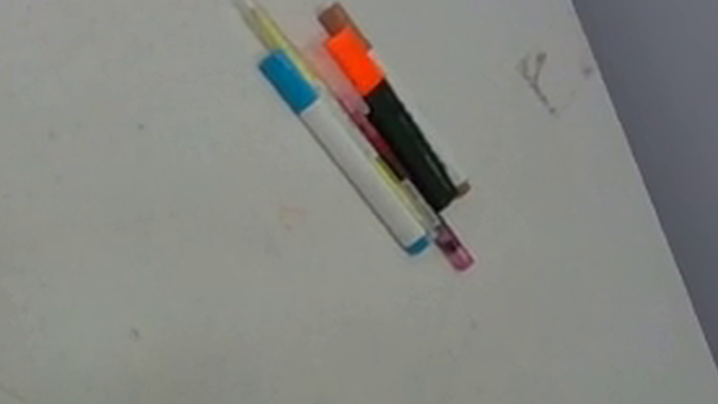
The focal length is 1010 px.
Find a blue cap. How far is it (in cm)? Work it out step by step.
Position in the image: (281, 68)
Endpoints: (268, 54), (309, 108)
Size in the image = √((309 − 268)² + (108 − 54)²) = 68 px
Actual size ≈ 3.2 cm
Depth = focal length × actual size ÷ size in the image = 1010 × 3.2 ÷ 68 = 47.5 cm
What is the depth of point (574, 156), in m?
0.656
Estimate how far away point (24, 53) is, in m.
0.393
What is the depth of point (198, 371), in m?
0.401
